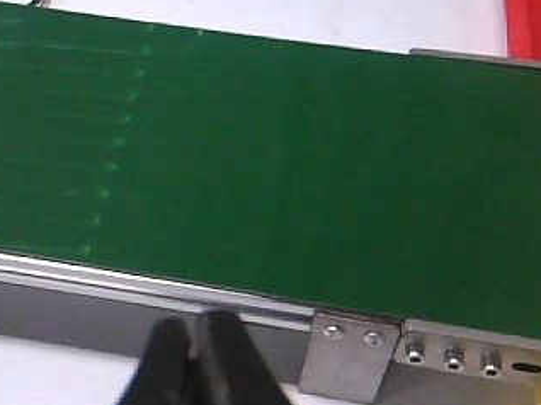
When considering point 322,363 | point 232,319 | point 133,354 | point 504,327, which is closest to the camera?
point 232,319

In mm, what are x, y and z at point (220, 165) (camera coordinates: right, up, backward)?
(-22, 16, -366)

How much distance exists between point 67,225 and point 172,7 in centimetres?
23.3

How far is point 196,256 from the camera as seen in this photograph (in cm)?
33.8

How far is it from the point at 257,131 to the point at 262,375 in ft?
0.95

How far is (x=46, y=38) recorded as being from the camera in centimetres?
40.3

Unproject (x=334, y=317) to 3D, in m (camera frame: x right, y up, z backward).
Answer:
(0.024, -0.044, -0.330)

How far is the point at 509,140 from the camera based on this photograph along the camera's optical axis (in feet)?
1.28

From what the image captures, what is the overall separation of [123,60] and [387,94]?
0.13 m

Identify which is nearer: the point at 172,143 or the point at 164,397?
the point at 164,397

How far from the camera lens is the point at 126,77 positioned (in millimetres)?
392

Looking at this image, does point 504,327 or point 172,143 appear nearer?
point 504,327

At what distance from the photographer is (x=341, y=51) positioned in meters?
0.41

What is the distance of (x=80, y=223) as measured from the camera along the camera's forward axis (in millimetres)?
342

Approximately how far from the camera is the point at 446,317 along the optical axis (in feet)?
1.09

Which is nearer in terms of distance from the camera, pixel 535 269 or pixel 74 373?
pixel 535 269

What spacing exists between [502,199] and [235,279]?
4.77 inches

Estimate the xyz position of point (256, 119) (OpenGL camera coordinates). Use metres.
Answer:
(-0.007, 0.038, -0.383)

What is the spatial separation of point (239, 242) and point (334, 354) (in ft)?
0.20

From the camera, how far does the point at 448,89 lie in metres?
0.41

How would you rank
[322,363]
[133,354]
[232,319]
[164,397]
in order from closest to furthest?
[164,397] < [232,319] < [322,363] < [133,354]

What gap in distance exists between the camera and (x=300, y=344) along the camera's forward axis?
1.150 ft

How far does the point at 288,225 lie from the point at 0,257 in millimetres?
118
